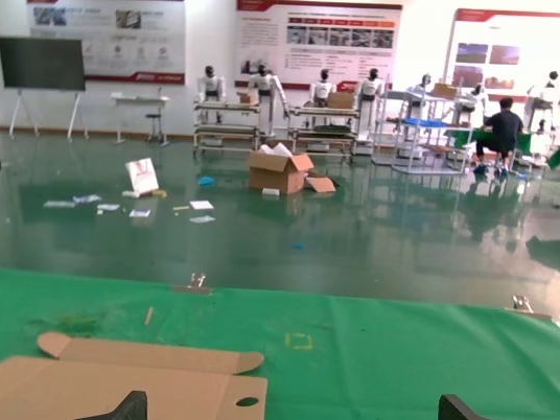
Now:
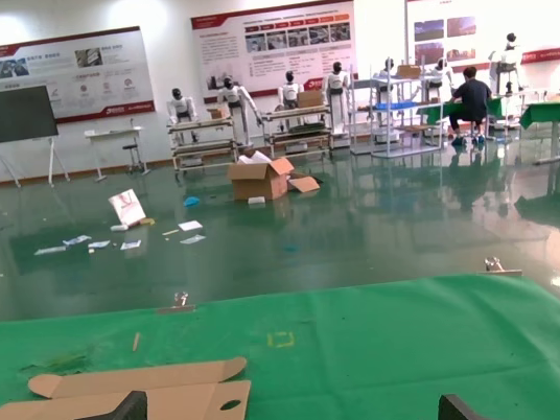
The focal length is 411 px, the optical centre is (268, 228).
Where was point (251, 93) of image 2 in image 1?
[283, 84]
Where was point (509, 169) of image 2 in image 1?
[525, 207]
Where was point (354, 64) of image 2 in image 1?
[391, 73]
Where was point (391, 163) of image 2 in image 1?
[409, 179]
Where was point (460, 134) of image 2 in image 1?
[483, 162]
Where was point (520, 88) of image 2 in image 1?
[553, 128]
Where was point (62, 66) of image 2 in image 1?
[100, 23]
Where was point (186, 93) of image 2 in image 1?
[219, 72]
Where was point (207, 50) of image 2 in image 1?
[247, 33]
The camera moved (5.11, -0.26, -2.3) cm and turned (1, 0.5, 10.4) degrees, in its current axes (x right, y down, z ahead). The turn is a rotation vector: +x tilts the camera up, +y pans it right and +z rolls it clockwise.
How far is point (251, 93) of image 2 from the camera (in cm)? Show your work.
Match in image 1: (283, 84)
Lens distortion: small
With the camera's turn undone = (283, 84) rotated by (-1, -0.5, -10.4) degrees = (254, 92)
Parallax in x = 254 - 251 = 3 px, too small to triangulate
Depth by eye ≈ 690.6 cm
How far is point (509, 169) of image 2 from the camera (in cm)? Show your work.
Match in image 1: (525, 207)
Lens distortion: small
With the camera's turn undone = (525, 207) rotated by (-1, -0.5, -10.4) degrees = (512, 169)
Parallax in x = 512 - 509 = 3 px, too small to triangulate
Depth by eye ≈ 493.0 cm
